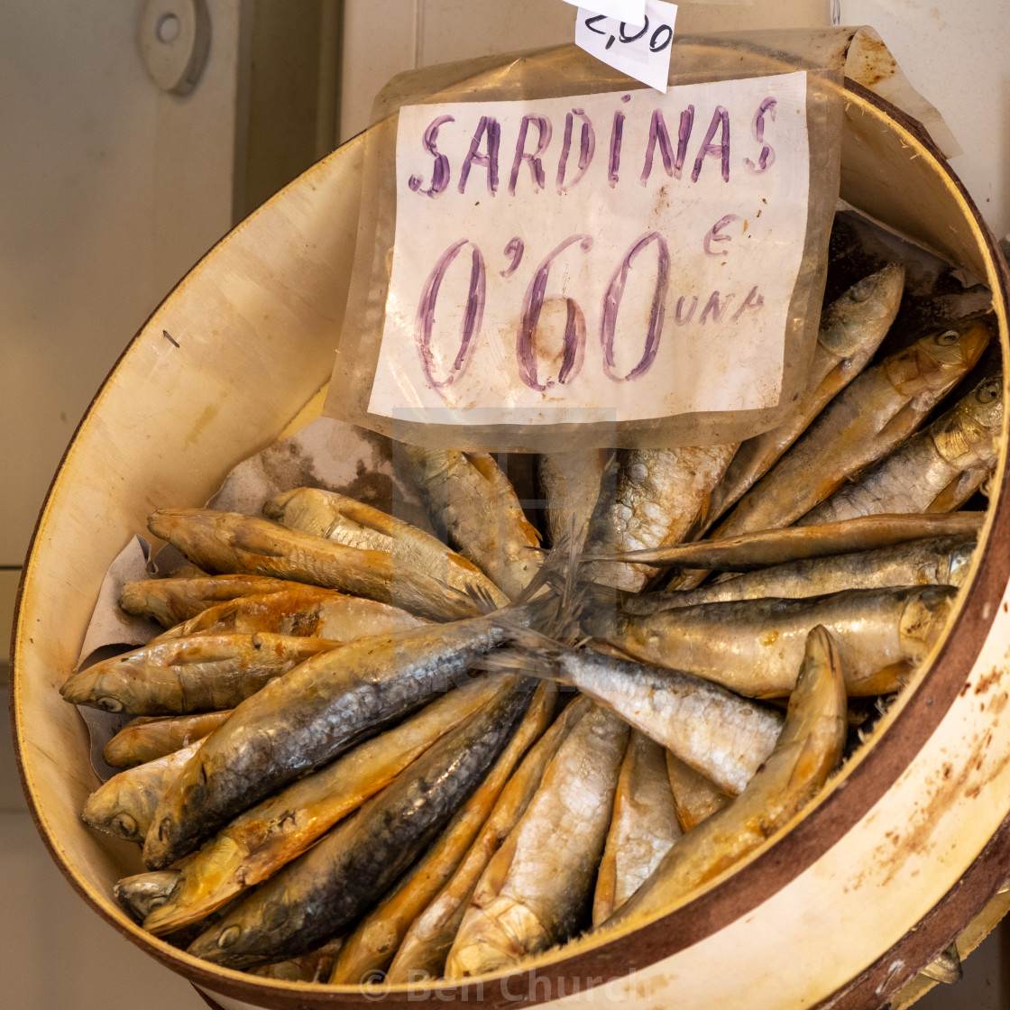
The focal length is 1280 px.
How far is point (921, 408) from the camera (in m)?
0.556
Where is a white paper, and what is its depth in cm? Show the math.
Position in the image: (596, 254)
Edges: (387, 318), (805, 191)
Apparent span = sqrt((805 - 387)^2 + (318 - 191)^2) = 437 px
Real span: about 18.9 cm
Depth = focal length * real span / apparent span = 1280 * 18.9 / 437 = 55.4 cm
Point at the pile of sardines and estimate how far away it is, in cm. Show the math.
Position in the image: (536, 674)
Edges: (118, 886), (995, 463)
Apparent span = sqrt((995 - 118)^2 + (886 - 463)^2) = 974 px
Real span: about 38.2 cm
Depth = focal length * real span / apparent span = 1280 * 38.2 / 974 = 50.2 cm
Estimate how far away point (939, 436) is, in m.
0.533
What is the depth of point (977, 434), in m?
0.523
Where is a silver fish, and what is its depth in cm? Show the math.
Position in the image: (363, 849)
Edges: (227, 967), (533, 682)
Apparent span = sqrt((533 - 227)^2 + (967 - 682)^2) = 418 px
Real span: about 16.0 cm
Depth = focal length * real span / apparent span = 1280 * 16.0 / 418 = 49.0 cm
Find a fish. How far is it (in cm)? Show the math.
Position in the image: (809, 541)
Edges: (609, 560), (985, 520)
Apparent span = sqrt((985 - 609)^2 + (560 - 520)^2) = 378 px
Real span: about 14.4 cm
Depth = focal length * real span / apparent span = 1280 * 14.4 / 378 = 48.8 cm
